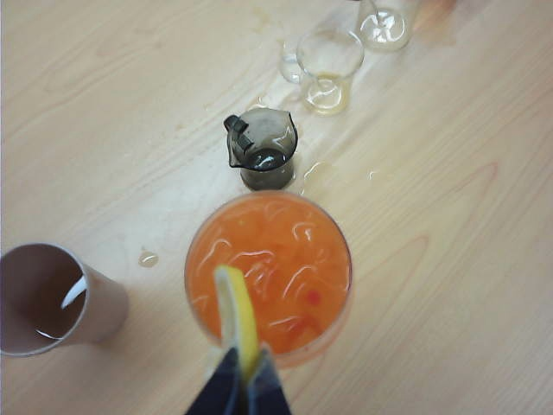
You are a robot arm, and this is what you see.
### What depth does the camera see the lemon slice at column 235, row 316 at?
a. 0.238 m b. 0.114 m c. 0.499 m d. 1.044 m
b

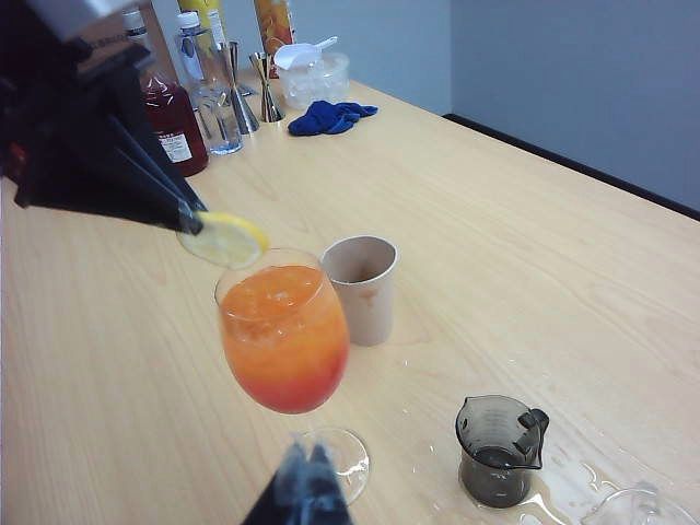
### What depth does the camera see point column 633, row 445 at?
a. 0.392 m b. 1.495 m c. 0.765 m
a

